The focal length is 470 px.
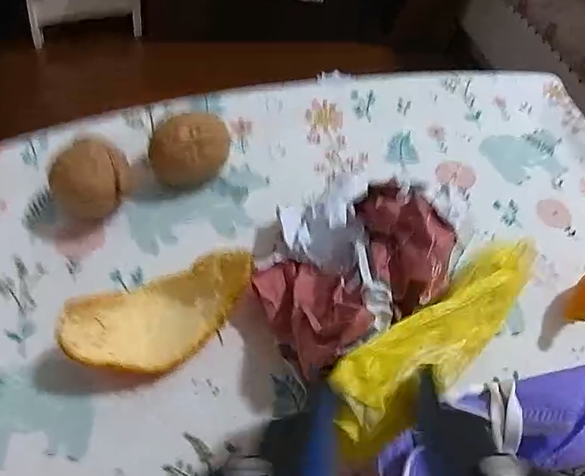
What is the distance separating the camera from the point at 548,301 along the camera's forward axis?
18.3cm

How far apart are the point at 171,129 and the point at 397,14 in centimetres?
123.2

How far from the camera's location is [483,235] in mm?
205

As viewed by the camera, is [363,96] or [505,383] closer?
[505,383]

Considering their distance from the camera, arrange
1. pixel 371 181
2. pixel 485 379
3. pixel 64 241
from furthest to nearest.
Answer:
pixel 371 181
pixel 64 241
pixel 485 379

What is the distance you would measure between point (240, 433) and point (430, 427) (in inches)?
2.95

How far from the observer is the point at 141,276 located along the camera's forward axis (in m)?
0.179

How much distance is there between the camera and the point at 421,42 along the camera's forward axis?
1.283m

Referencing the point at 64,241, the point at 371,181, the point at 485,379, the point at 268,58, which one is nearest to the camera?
the point at 485,379

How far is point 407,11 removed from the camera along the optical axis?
3.950 ft

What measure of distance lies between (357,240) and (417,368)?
0.053 meters

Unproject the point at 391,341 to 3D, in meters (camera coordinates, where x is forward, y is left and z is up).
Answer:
(0.122, -0.026, -0.028)

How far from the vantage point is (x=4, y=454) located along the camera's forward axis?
0.128 metres

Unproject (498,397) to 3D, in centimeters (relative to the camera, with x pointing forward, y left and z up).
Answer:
(13.2, -6.4, -5.1)

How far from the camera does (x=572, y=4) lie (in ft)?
2.467

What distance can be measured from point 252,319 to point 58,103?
1.175 meters

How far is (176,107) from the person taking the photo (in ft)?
0.754

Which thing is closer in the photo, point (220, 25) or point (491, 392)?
point (491, 392)

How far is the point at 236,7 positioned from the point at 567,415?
129.8cm

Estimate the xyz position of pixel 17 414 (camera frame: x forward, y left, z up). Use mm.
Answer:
(138, 102, -59)

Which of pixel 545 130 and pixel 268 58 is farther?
pixel 268 58

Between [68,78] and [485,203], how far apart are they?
1273mm

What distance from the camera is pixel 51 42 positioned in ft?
4.243
